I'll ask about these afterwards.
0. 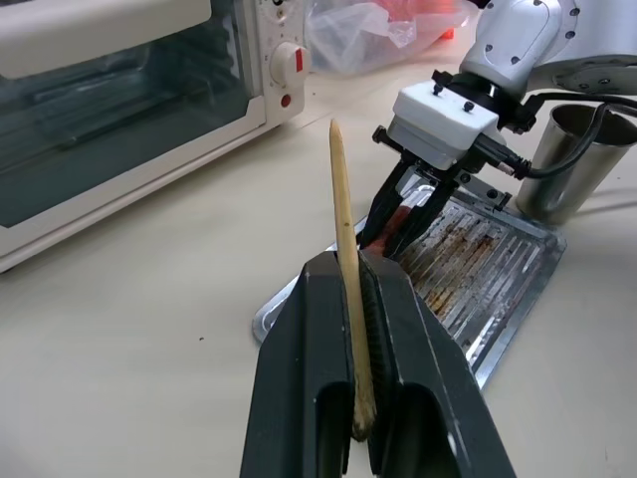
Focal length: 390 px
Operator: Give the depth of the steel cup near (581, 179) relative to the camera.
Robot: approximately 29.2 centimetres
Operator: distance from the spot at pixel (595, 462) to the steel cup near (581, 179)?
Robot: approximately 19.7 centimetres
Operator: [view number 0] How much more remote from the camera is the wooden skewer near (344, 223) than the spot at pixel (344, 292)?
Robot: approximately 2.6 centimetres
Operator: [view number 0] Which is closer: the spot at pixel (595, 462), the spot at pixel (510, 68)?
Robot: the spot at pixel (595, 462)
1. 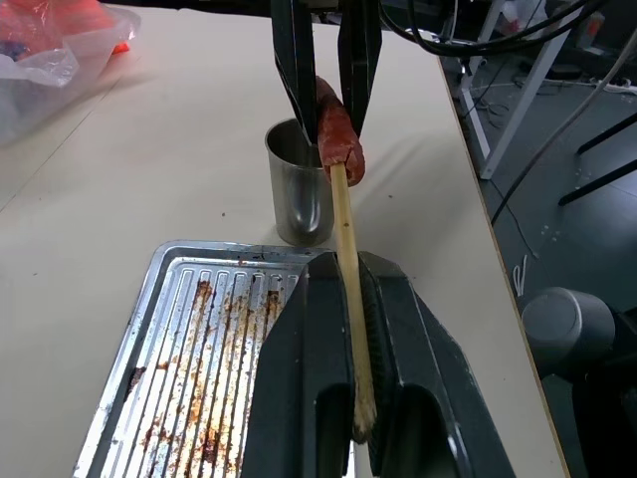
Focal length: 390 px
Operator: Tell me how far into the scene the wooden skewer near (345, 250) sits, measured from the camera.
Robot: approximately 8.9 centimetres
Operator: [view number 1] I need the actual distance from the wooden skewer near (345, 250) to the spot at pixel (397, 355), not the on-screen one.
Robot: approximately 3.3 centimetres
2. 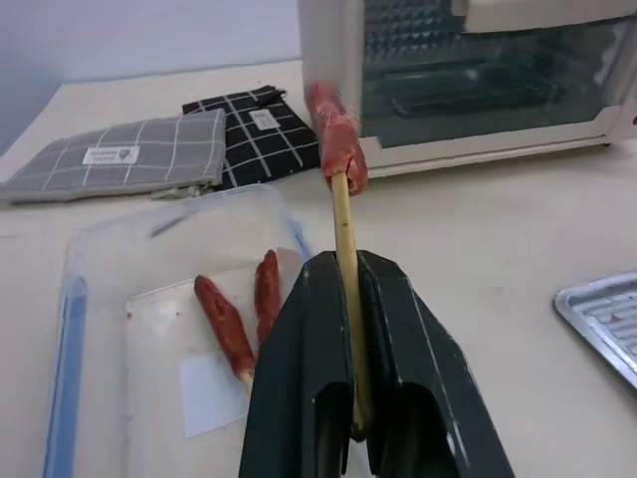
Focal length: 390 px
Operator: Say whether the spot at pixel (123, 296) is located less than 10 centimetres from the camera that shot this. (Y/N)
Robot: N
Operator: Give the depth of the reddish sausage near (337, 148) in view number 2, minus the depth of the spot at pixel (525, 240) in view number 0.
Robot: -18.7 centimetres
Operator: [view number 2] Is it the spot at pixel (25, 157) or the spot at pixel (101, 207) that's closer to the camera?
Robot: the spot at pixel (101, 207)
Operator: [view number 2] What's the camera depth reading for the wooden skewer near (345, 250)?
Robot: approximately 8.9 centimetres
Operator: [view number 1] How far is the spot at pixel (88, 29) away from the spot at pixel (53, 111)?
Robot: approximately 10.0 centimetres
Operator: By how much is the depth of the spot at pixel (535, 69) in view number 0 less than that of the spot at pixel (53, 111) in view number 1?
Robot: 17.9 centimetres
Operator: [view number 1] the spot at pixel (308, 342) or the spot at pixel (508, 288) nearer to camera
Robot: the spot at pixel (308, 342)
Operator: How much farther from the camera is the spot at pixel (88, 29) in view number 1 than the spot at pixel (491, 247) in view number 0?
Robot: 12.7 centimetres
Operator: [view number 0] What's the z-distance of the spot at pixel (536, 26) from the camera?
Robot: approximately 22.3 centimetres
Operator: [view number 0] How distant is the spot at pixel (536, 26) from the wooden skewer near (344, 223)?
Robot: approximately 21.3 centimetres
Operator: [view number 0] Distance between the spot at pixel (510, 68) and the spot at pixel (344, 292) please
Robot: approximately 22.3 centimetres
